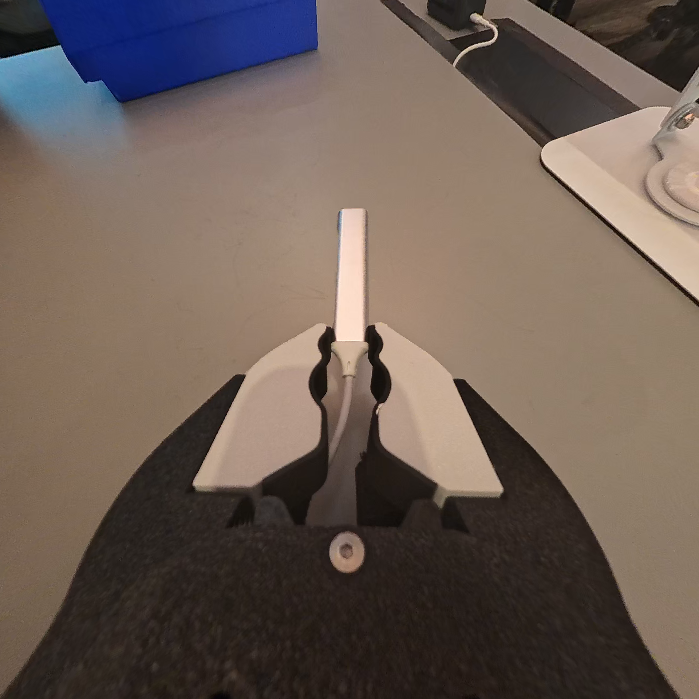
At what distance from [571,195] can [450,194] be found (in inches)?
4.13

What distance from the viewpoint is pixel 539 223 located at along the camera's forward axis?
24.8 centimetres

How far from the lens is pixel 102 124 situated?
0.347 metres

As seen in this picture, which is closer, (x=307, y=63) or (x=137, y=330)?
(x=137, y=330)

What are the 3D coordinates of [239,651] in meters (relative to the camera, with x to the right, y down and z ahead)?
(-0.015, 0.040, 0.039)

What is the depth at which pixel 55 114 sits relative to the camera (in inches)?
14.27

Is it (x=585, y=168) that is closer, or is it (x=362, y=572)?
(x=362, y=572)

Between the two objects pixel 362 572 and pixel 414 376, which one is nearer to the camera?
pixel 362 572

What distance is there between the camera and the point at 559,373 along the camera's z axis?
0.638 feet

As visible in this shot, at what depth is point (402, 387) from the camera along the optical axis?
90 mm

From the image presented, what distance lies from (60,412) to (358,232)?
23.4cm

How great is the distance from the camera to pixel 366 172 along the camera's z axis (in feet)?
0.945

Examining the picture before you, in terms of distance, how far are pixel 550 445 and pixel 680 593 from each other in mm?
82

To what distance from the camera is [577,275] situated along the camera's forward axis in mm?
225

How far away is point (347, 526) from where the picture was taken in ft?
0.172

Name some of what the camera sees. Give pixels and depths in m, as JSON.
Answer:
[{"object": "silver hub", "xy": [351, 272], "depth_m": 0.144}, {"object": "smooth matt grey table", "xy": [151, 226], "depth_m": 0.273}]

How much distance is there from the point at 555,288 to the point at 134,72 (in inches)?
19.92

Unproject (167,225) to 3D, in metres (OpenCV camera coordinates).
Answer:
(-0.169, -0.115, 0.272)
